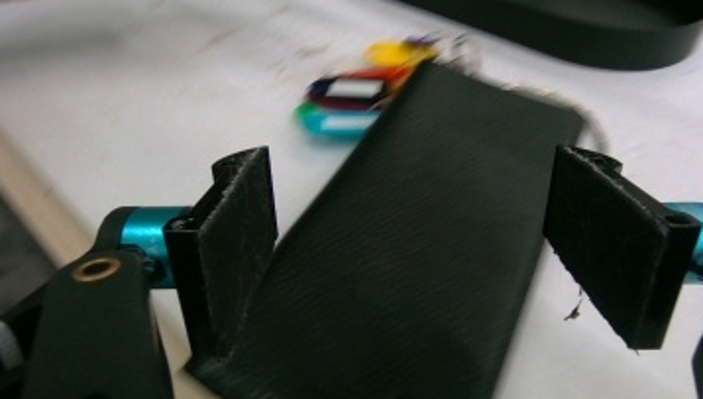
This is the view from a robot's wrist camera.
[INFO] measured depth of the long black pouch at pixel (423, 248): 15.9 cm
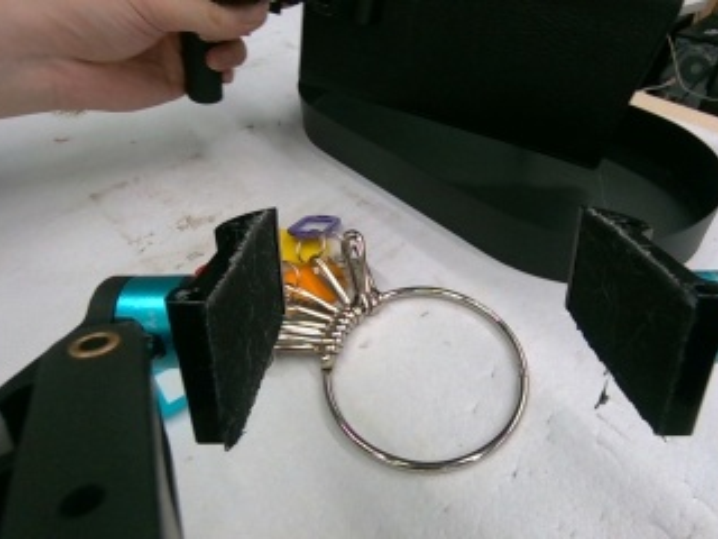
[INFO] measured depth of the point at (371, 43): 29.0 cm
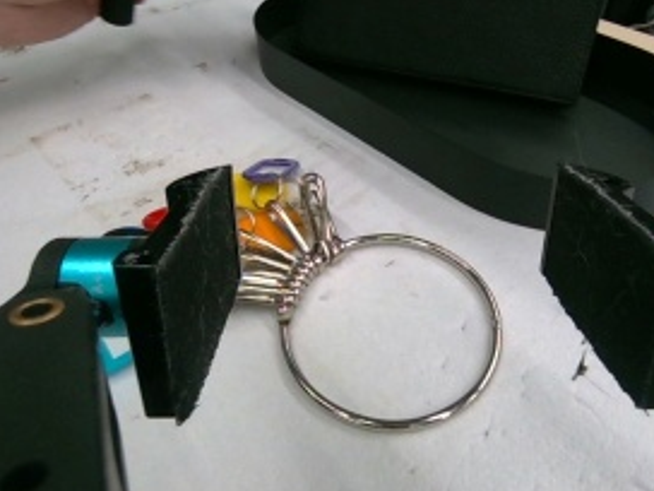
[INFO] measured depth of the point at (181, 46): 38.8 cm
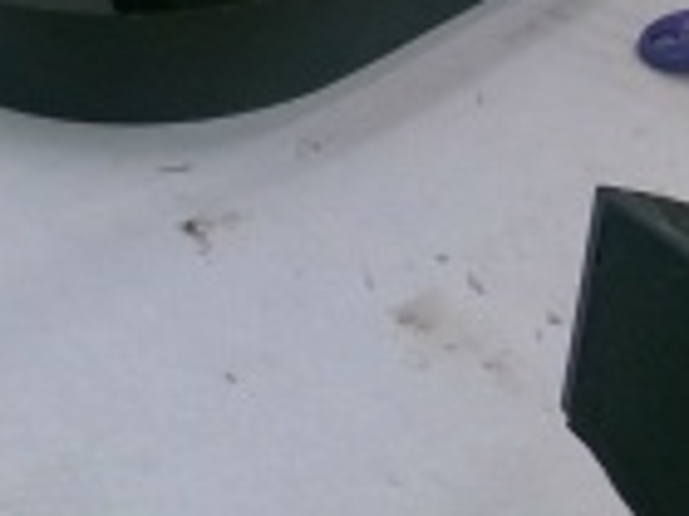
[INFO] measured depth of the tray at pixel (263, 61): 25.3 cm
